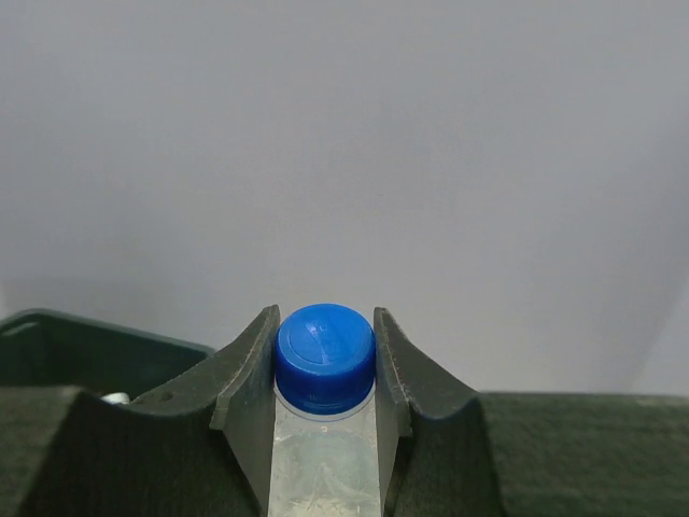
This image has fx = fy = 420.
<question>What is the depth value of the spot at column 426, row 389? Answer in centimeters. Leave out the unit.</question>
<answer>7.9</answer>
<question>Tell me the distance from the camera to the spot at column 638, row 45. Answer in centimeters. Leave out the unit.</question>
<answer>60.9</answer>
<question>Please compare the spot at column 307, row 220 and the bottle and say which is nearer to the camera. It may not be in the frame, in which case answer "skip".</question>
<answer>bottle</answer>
